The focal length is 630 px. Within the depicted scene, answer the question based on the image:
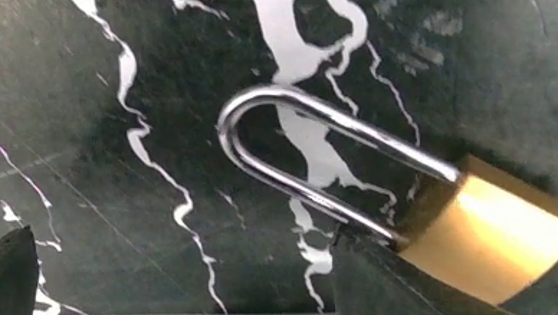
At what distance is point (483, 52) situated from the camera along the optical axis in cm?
12.1

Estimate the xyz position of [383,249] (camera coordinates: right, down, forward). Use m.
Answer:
(0.021, 0.019, 0.130)

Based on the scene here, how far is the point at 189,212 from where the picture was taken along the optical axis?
0.153 meters

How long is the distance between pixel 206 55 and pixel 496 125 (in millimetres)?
59

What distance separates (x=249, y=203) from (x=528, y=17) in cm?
7.0

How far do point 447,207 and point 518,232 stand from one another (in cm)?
1.4

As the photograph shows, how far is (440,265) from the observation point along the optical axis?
0.455ft

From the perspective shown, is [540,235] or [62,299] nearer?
[540,235]

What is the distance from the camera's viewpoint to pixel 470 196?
12.9 centimetres

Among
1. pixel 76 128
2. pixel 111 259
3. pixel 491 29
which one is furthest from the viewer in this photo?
pixel 111 259

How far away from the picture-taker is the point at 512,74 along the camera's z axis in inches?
4.85

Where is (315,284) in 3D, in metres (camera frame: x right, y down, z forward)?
(0.009, 0.033, 0.165)

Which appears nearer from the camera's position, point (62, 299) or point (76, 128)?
point (76, 128)

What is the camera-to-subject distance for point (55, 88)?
0.439 ft

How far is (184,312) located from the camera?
0.586 ft

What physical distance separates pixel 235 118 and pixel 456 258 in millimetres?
55

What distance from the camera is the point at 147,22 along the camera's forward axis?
0.401 feet

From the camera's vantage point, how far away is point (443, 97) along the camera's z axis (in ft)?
0.418

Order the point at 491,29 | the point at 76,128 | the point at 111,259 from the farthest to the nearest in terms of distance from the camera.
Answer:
the point at 111,259 → the point at 76,128 → the point at 491,29

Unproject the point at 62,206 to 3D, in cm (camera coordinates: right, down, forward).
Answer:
(-5.6, 1.3, 15.6)

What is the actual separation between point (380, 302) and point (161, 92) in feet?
0.201
